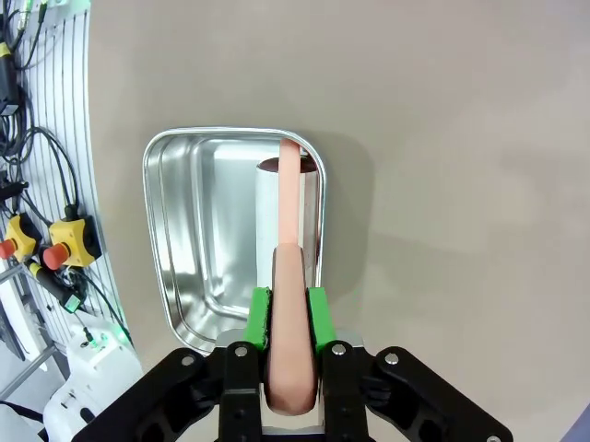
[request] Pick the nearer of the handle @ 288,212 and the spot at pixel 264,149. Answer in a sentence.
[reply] Pretty sure it's the handle @ 288,212.
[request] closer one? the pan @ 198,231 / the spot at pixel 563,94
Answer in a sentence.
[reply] That's the spot at pixel 563,94.
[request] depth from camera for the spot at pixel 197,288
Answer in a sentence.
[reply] The depth is 29.5 cm.
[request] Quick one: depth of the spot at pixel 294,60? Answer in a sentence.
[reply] That's 21.9 cm.
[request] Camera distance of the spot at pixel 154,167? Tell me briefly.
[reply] 21.9 cm or so.
